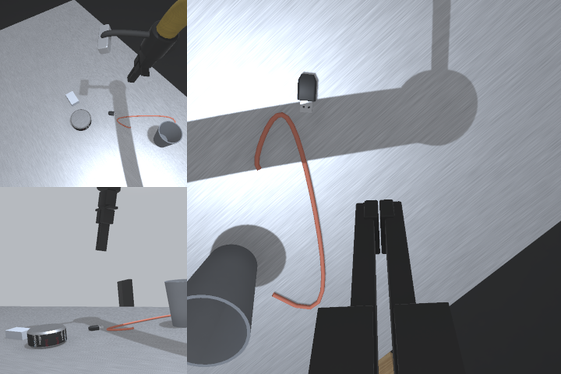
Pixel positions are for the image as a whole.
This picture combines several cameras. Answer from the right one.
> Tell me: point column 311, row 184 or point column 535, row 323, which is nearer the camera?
Point column 311, row 184.
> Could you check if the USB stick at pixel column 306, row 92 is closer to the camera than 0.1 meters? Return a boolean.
False
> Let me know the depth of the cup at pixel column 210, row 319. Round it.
0.37 meters.
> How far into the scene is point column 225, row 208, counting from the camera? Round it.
0.39 meters.
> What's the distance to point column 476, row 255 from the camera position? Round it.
0.46 meters.
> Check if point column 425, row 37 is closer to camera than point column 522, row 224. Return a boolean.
True
